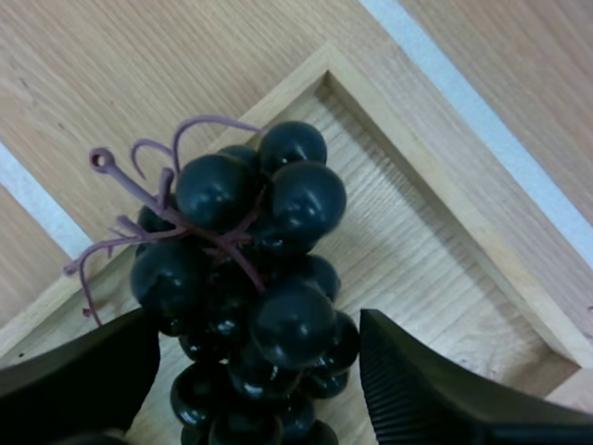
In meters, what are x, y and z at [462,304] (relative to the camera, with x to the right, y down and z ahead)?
(0.067, 0.032, 0.147)

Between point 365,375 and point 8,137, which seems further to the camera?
point 8,137

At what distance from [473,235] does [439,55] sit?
7.8cm

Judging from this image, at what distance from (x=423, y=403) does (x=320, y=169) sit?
2.15 inches

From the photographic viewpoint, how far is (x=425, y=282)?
146 millimetres

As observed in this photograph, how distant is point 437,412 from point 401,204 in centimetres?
9.3

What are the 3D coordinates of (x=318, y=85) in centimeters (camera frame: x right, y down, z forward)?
(0.7, -5.3, 13.5)

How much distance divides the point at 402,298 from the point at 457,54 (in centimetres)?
10.5

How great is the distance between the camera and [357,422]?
0.15 metres

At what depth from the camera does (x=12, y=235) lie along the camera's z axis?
0.15 metres

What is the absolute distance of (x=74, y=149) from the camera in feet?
0.49

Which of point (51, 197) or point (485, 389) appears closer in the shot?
point (485, 389)

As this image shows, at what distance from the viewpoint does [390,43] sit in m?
0.15

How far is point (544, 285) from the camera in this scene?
0.510ft

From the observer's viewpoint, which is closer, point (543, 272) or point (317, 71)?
point (317, 71)

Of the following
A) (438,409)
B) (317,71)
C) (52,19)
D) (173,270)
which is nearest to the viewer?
(438,409)

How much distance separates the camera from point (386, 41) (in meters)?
0.15

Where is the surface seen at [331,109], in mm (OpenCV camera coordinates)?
(13, -46, 141)

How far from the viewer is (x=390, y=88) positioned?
0.15 meters

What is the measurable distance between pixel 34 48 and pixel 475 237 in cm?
19.2

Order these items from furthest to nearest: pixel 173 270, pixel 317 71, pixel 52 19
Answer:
1. pixel 52 19
2. pixel 317 71
3. pixel 173 270

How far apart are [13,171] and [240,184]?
0.407ft

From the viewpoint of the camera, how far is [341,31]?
5.86 inches
